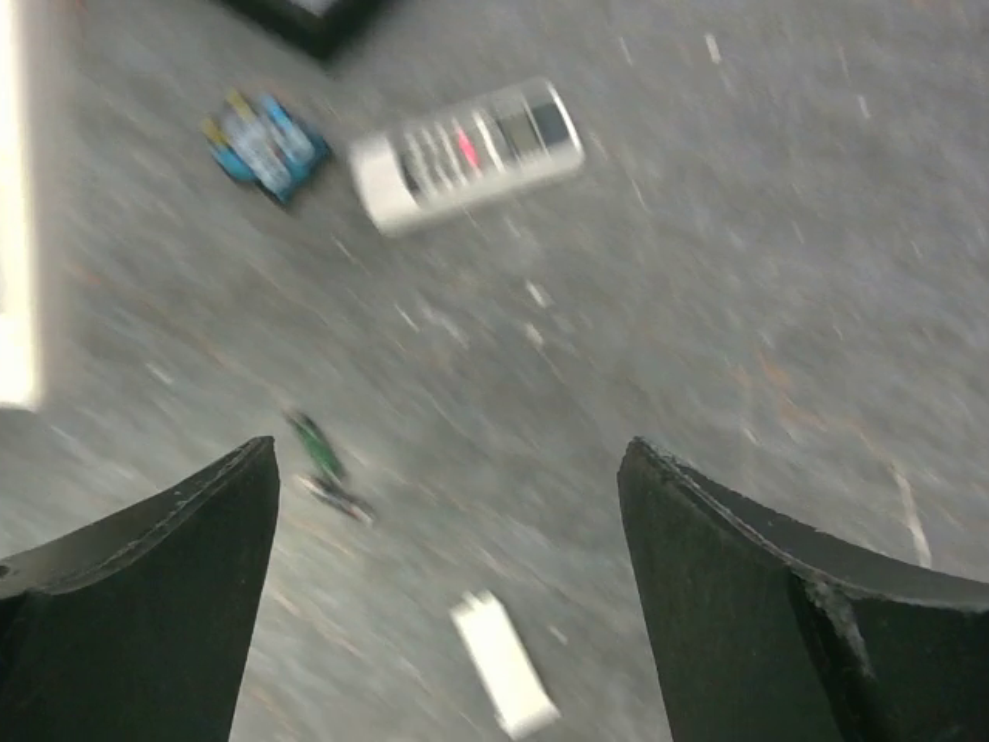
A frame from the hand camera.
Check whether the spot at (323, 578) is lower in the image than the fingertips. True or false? true
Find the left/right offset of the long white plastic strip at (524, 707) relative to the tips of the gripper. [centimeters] right: 3.6 cm
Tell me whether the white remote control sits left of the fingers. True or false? false
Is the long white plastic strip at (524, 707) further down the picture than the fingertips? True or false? true
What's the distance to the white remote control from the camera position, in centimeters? 39.9 cm
